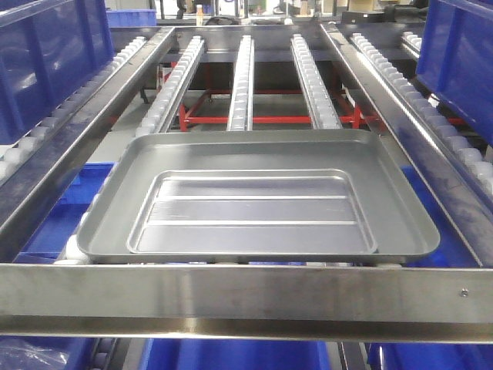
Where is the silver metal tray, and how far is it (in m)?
(195, 196), 0.439 m
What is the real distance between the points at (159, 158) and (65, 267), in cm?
22.9
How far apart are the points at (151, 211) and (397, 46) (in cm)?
100.7
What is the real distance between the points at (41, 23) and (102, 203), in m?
0.381
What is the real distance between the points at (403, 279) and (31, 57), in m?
0.613
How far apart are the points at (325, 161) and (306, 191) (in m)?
0.082
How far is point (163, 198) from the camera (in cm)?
43.7
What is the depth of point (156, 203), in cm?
42.8
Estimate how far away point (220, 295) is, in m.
0.339
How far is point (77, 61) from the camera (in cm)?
73.0
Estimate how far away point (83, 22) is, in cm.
76.4
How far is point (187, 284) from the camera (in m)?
0.331
